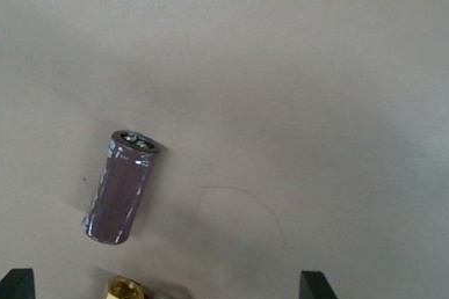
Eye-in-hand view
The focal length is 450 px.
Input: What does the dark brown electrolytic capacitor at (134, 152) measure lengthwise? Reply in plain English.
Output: That's around 0.066 m.
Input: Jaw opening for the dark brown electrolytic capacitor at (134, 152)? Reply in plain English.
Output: Roughly 0.024 m.
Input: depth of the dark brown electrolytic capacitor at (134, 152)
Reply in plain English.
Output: That's 0.249 m.
